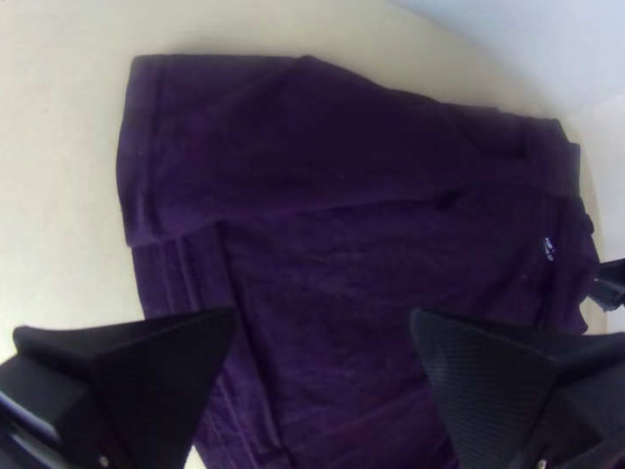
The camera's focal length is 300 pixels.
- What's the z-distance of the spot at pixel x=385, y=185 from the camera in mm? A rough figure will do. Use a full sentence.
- The distance between the lens and the spot at pixel x=385, y=185 is 199 millimetres.
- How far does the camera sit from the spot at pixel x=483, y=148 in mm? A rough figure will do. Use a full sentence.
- The z-distance from the camera to the spot at pixel x=483, y=148 is 255 millimetres.
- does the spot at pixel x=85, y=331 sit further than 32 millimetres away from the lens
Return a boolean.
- True
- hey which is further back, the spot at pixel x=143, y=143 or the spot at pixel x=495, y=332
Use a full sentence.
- Between the spot at pixel x=143, y=143 and the spot at pixel x=495, y=332, the one lying at greater depth is the spot at pixel x=143, y=143.
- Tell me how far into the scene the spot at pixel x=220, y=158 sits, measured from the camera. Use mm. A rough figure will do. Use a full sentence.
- The spot at pixel x=220, y=158 appears at a camera distance of 155 millimetres.
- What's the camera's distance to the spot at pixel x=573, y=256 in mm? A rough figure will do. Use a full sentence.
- The camera sees the spot at pixel x=573, y=256 at a depth of 338 millimetres.
